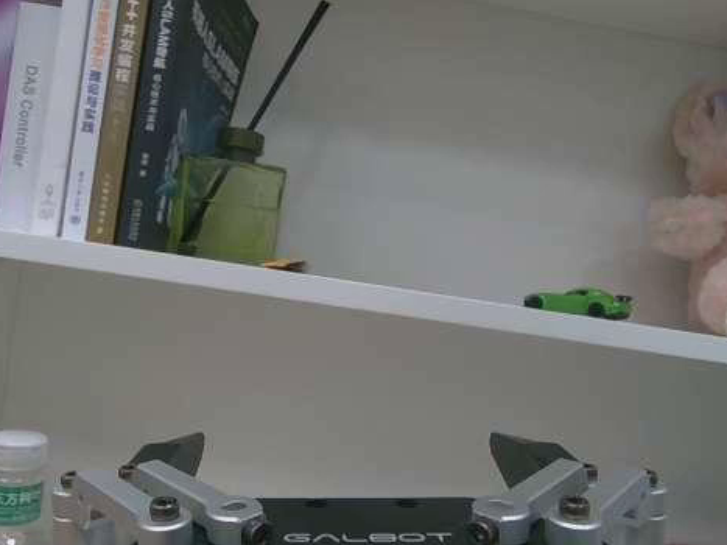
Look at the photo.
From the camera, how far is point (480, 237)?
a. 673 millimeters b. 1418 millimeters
a
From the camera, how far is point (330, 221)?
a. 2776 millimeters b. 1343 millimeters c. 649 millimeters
c
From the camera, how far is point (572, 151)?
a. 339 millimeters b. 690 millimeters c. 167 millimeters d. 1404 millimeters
b
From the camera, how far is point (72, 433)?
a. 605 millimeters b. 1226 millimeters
a
